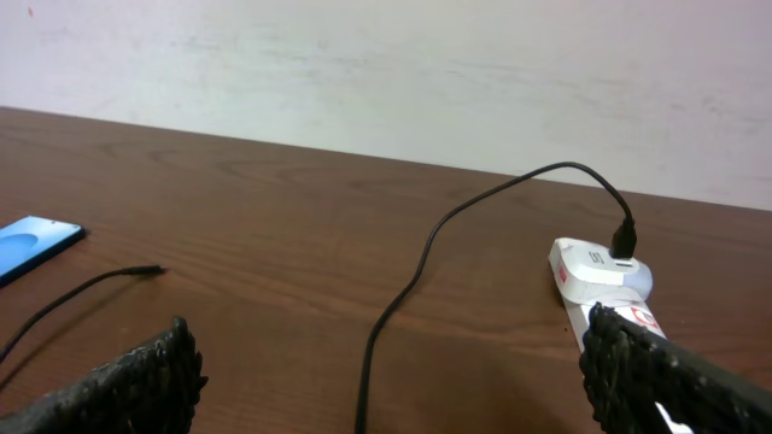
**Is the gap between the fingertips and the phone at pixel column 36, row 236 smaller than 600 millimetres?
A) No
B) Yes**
B)

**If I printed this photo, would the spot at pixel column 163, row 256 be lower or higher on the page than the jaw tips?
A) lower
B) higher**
B)

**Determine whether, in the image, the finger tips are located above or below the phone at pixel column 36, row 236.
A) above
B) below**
B)

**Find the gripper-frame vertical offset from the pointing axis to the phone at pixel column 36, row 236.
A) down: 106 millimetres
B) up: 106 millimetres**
A)

